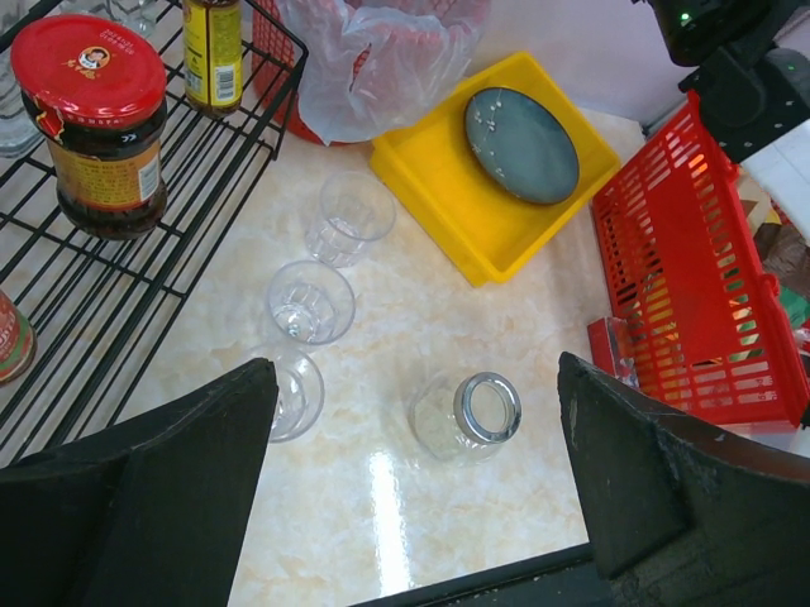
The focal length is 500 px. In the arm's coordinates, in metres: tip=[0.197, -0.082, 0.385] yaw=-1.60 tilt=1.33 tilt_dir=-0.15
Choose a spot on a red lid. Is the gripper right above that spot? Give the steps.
Red lid: pixel (89, 70)
Going straight down, the gripper lands at: (246, 478)
Offset right in the picture ≈ -0.136 m
Offset up in the picture ≈ 0.162 m
Picture right, in the arm's axes = (cos(yaw), sin(yaw)) = (cos(-1.60), sin(-1.60)) = (-0.029, -1.000)
Picture up, in the arm's axes = (-sin(yaw), cos(yaw)) = (1.000, -0.029)
Move = offset right * picture right + offset up * picture up = -0.136 * (-0.029, -1.000) + 0.162 * (1.000, -0.029) = (0.166, 0.131) m
Goal = tip + move = (0.197, -0.082) + (0.166, 0.131) = (0.363, 0.049) m
Length of the move = sqrt(0.166^2 + 0.131^2) = 0.211 m
Lined up (within 0.02 m)? 0.211 >= 0.02, so no
